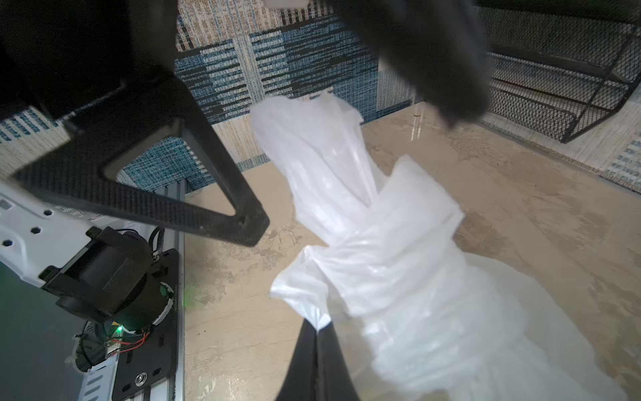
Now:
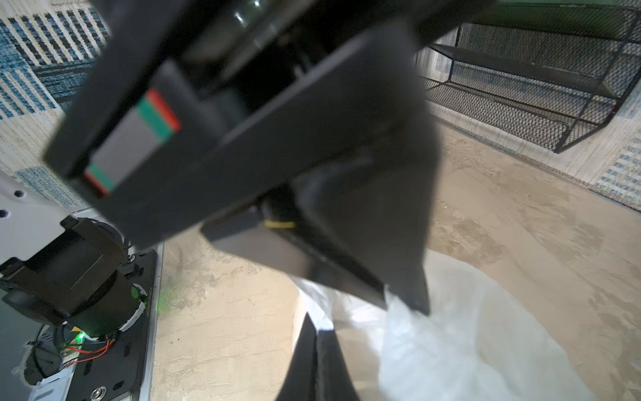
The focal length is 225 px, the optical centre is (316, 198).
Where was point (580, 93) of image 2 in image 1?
[592, 78]
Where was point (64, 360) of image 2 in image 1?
[108, 350]
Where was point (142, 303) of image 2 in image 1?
[170, 299]
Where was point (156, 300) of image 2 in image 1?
[182, 296]
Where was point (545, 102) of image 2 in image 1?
[555, 87]
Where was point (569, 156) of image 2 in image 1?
[579, 142]
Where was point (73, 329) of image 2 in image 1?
[112, 324]
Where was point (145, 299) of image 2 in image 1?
[172, 295]
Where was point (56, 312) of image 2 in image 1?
[100, 313]
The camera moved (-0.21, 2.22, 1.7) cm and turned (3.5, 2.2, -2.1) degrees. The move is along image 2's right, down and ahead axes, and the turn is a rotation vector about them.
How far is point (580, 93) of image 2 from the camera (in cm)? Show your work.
Match in image 1: (592, 78)
Lens distortion: small, but non-square pixels can throw off triangulation
Depth by eye: about 39.5 cm
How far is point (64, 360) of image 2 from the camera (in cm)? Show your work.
Match in image 1: (108, 350)
Lens distortion: small, but non-square pixels can throw off triangulation
Depth by eye: about 27.0 cm
